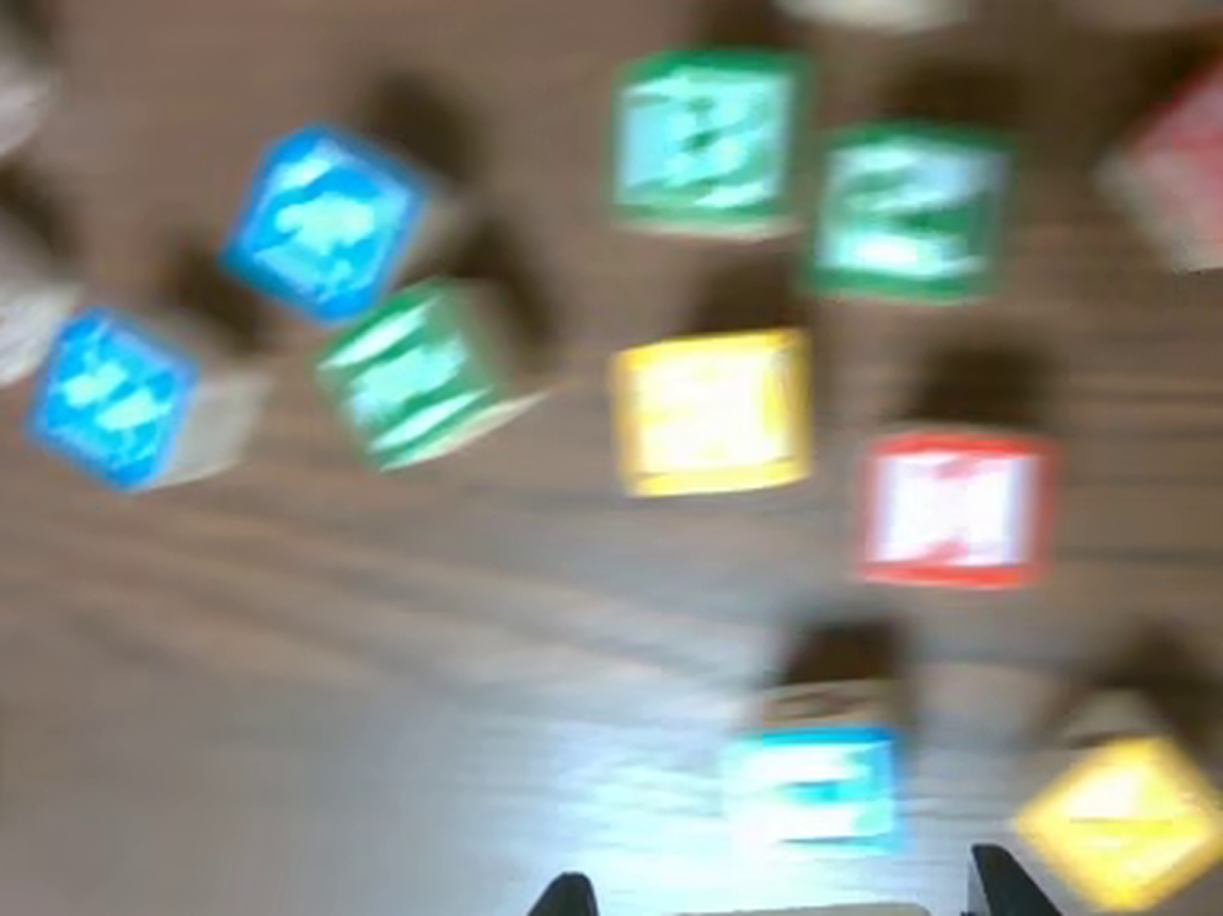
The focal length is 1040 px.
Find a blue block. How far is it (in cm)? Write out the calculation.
Position in the image: (340, 202)
Edge pixels: (289, 301), (367, 144)
Apparent span = √((367 - 289)² + (301 - 144)²) = 175 px
Real span ≈ 3.6 cm
Distance from the camera = focal length · real span / apparent span = 1040 · 3.6 / 175 = 21.4 cm
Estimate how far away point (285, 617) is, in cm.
26.9
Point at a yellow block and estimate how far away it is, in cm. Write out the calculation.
Position in the image: (1128, 825)
Edge pixels: (1067, 882), (1198, 770)
Apparent span = √((1198 - 1067)² + (882 - 770)²) = 172 px
Real span ≈ 3.6 cm
Distance from the camera = focal length · real span / apparent span = 1040 · 3.6 / 172 = 21.8 cm
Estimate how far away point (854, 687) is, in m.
0.246
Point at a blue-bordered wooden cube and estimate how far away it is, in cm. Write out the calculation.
Position in the image: (148, 400)
Edge pixels: (105, 482), (187, 320)
Apparent span = √((187 - 105)² + (482 - 320)²) = 182 px
Real span ≈ 4.3 cm
Distance from the camera = focal length · real span / apparent span = 1040 · 4.3 / 182 = 24.6 cm
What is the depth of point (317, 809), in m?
0.281
